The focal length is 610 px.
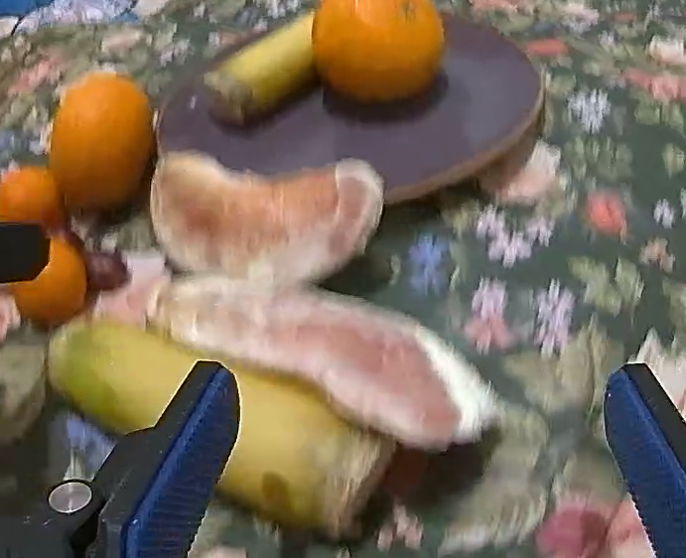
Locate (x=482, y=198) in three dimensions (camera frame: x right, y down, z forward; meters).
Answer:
(0.058, -0.034, 0.250)

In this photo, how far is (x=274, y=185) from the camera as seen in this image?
225 mm

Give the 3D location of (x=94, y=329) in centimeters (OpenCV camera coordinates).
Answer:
(-8.2, 1.7, 19.0)

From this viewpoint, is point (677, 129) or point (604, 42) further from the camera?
point (604, 42)

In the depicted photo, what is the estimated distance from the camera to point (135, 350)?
0.181 m

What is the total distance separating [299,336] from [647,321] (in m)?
0.121

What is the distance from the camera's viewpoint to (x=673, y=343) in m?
0.192

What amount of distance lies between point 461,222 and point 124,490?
185mm

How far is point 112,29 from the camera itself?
16.50 inches

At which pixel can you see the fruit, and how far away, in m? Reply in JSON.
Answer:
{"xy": [433, 386], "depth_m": 0.152}

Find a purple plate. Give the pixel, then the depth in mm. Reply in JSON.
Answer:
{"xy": [437, 150], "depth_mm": 271}

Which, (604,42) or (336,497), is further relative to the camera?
(604,42)

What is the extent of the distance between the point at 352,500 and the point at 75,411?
108 mm

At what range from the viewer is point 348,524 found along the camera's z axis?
16.3 centimetres

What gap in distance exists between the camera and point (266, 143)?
30.0 centimetres

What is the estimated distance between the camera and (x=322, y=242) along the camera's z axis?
21.1 centimetres

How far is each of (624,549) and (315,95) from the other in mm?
265

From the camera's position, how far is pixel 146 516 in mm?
76

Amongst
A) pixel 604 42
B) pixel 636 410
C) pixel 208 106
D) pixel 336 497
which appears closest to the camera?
pixel 636 410
